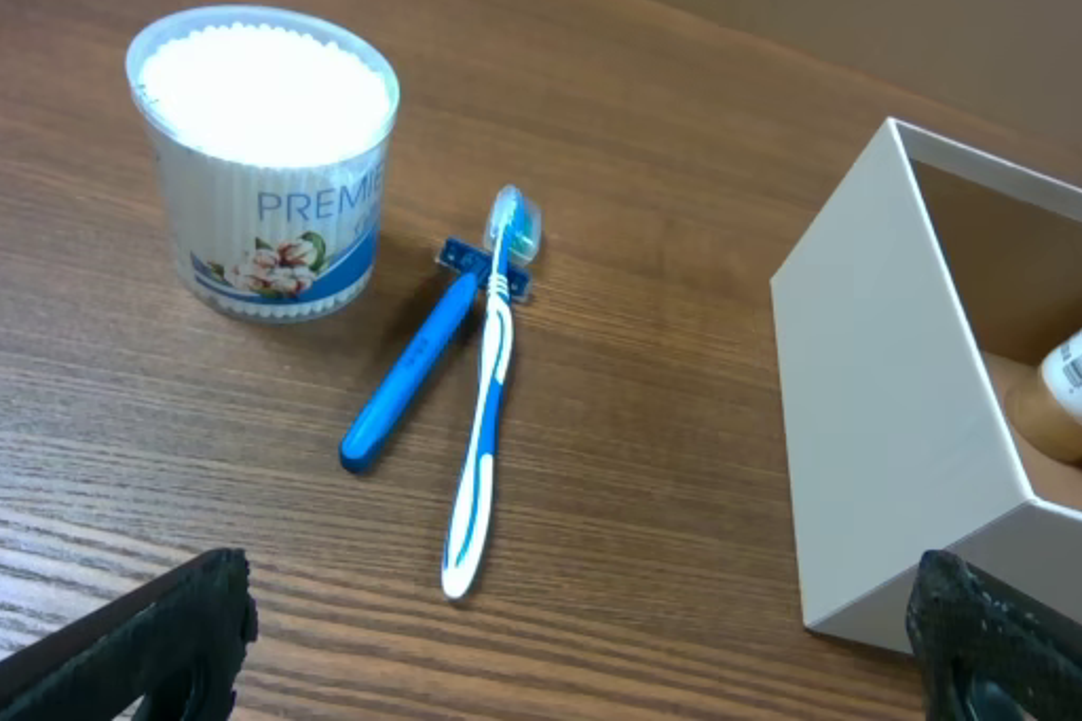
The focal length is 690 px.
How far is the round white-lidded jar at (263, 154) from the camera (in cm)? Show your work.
Real size ≈ 10.9 cm
Edges: (263, 7), (263, 320)
Size in pixels = 320 - 7 = 313 px
Distance = focal length * real size / size in pixels = 690 * 10.9 / 313 = 24.0 cm
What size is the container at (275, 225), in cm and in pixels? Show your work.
Real size ≈ 10.8 cm
Edges: (227, 312), (273, 9)
Size in pixels = sqrt((273 - 227)^2 + (312 - 9)^2) = 306 px
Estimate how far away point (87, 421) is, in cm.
21.4
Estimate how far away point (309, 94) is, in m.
0.226
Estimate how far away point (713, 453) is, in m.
0.281
